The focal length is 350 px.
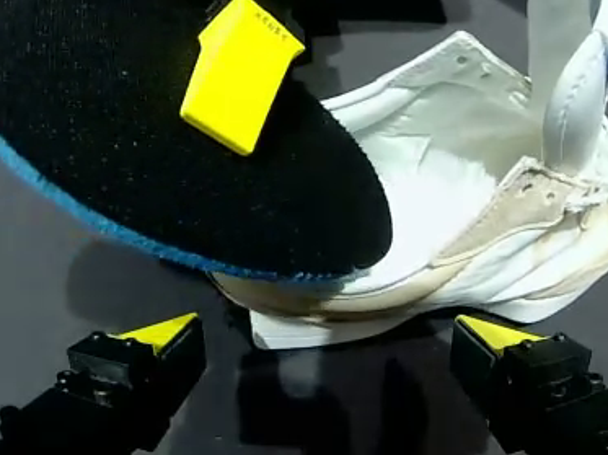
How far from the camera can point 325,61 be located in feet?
0.915

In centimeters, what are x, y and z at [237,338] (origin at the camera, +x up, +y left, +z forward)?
(-6.4, 3.9, 19.0)

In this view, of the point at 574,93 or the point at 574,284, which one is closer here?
the point at 574,93

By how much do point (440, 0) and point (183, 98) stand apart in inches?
15.03

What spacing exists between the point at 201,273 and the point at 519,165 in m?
0.183

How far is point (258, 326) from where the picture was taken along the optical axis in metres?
0.167

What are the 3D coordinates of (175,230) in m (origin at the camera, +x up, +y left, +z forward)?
(-0.001, 0.023, 0.058)

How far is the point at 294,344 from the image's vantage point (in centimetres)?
17.4

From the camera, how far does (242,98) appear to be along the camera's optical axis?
79 mm

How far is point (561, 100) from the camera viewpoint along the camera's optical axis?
0.068 m

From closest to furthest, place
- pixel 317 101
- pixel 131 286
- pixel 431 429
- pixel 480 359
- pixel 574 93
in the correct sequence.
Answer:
pixel 574 93 → pixel 480 359 → pixel 317 101 → pixel 431 429 → pixel 131 286

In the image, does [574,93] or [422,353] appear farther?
[422,353]

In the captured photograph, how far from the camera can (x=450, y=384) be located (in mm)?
164

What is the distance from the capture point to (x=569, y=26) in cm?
7.8

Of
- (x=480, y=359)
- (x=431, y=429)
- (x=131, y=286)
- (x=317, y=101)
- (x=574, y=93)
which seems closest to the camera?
(x=574, y=93)

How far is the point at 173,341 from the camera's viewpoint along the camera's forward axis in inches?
3.33

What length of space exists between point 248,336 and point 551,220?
0.163 m

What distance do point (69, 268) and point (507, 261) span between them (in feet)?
0.922

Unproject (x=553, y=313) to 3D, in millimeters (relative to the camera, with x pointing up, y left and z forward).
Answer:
(-58, -151, 167)

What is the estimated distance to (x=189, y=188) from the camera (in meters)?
0.065

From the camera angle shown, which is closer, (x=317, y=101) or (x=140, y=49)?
(x=140, y=49)

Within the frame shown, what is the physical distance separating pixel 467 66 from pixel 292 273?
0.101 metres

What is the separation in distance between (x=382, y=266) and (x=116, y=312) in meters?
0.185
